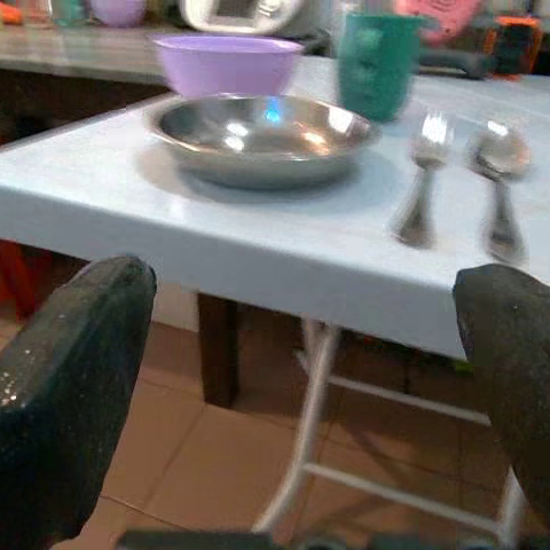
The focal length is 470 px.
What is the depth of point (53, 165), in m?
0.313
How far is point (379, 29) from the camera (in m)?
0.384
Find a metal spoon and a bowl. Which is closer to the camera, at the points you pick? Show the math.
Metal spoon: at (431, 142), depth: about 34.9 cm
Bowl: at (202, 63), depth: about 38.9 cm
Compare the depths: 34.9 < 38.9
Closer to the camera: metal spoon
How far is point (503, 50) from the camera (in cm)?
70.8
